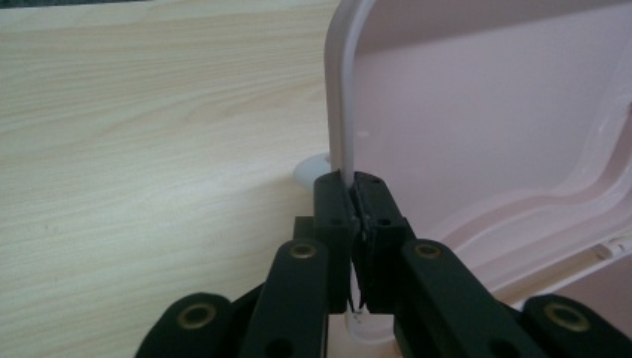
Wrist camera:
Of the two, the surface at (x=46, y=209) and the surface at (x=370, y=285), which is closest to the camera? the surface at (x=370, y=285)
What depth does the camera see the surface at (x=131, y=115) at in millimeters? roughly 267 millimeters
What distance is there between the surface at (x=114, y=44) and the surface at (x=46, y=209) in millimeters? roughly 144 millimeters
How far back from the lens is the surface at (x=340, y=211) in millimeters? roughly 87 millimeters
